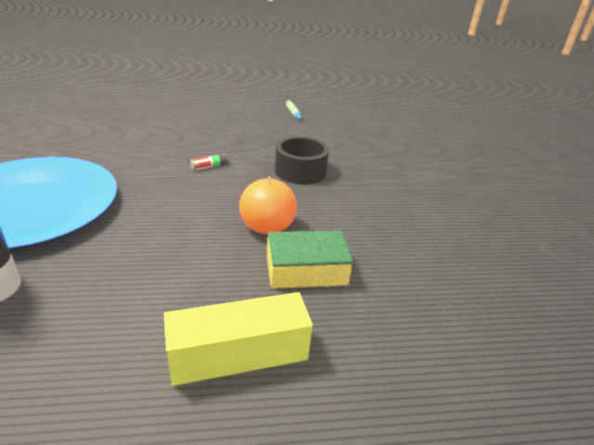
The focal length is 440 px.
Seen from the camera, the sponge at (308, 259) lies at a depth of 531mm.
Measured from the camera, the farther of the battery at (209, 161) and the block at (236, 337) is the battery.
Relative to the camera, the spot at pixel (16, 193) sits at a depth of 667mm.
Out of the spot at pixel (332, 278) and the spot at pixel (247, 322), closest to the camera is the spot at pixel (247, 322).
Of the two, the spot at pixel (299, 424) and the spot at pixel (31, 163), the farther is the spot at pixel (31, 163).
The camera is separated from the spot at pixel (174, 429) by 390mm.
